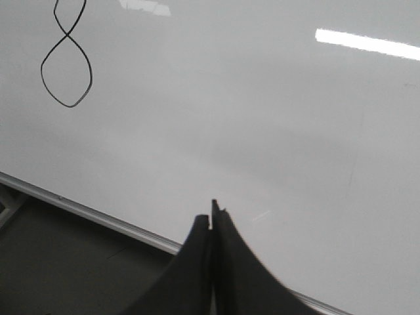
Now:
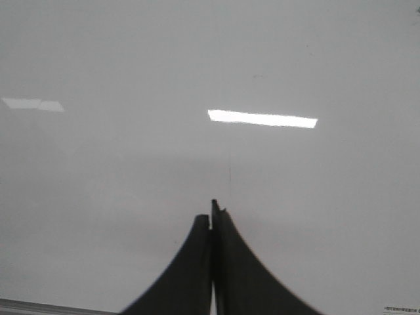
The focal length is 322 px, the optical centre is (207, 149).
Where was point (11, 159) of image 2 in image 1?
[156, 124]
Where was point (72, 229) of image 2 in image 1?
[198, 190]
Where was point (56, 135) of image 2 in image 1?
[194, 111]
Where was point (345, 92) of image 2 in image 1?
out of view
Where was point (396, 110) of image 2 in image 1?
out of view
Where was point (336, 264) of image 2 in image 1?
out of view
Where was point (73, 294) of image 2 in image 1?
hidden
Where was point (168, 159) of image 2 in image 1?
[292, 152]
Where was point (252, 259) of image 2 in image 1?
on the gripper
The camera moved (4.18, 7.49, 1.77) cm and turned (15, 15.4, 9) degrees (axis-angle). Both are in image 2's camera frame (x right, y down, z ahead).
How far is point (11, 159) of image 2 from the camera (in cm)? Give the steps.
Same point in image 1: (156, 124)
Lens distortion: small
With the camera's turn undone = (156, 124) rotated by (-15, -15.4, -9) degrees = (62, 227)
Shift in y = 227 - 159 = 68 px
Pixels from centre = 227 - 149 = 78 px
Depth = (focal length * move down - pixels from centre * move ahead) / shift = (322 * 7.49 - 78 * 1.77) / 68 = (2411.78 - 138.06) / 68 = 2273.72 / 68 = 33.4 cm
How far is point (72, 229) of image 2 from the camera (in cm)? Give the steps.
Same point in image 1: (198, 190)
Lens distortion: small
With the camera's turn undone = (198, 190) rotated by (-15, -15.4, -9) degrees = (119, 293)
Shift in y = 293 - 229 = 64 px
Pixels from centre = 293 - 149 = 144 px
Depth = (focal length * move down - pixels from centre * move ahead) / shift = (322 * 7.49 - 144 * 1.77) / 64 = (2411.78 - 254.88) / 64 = 2156.9 / 64 = 33.7 cm
